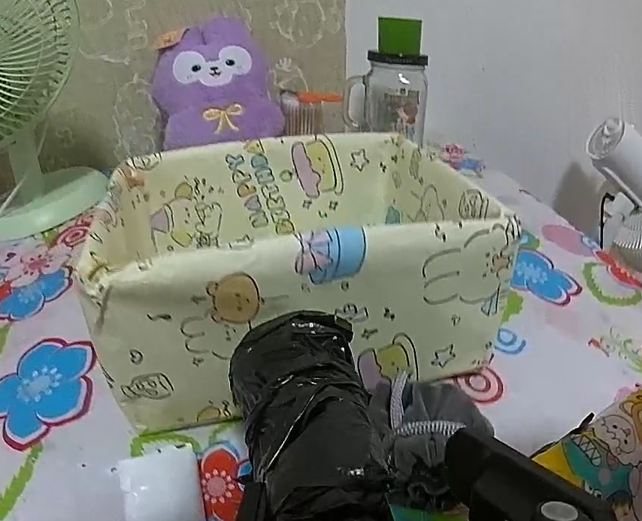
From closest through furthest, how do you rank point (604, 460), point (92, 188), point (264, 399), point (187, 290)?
point (604, 460)
point (264, 399)
point (187, 290)
point (92, 188)

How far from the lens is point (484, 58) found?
669 mm

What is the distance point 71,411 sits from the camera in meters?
0.225

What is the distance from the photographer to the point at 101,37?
517 mm

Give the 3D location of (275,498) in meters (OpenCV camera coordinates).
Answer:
(-0.011, 0.054, 0.096)

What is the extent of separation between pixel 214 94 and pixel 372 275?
1.270 feet

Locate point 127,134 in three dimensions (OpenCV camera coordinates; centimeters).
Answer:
(-26.2, -18.8, 59.2)

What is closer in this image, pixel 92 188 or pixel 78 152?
pixel 92 188

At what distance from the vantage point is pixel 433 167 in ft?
0.901

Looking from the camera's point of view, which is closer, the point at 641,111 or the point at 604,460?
the point at 604,460

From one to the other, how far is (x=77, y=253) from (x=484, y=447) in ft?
1.299

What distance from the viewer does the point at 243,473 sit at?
7.63 inches

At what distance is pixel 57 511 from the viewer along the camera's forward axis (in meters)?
0.169

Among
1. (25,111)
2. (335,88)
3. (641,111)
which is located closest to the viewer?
(25,111)

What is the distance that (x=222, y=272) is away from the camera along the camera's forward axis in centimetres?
16.8

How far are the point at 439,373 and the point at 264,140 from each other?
18.6 cm

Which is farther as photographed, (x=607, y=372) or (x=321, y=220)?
(x=321, y=220)

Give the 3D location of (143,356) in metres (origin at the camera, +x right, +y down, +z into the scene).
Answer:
(-0.073, 0.037, 0.178)

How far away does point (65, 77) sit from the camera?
1.253 ft

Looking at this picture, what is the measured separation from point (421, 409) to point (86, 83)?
0.591m

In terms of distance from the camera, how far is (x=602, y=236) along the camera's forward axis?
0.706 metres

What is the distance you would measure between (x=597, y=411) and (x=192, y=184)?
0.290 m
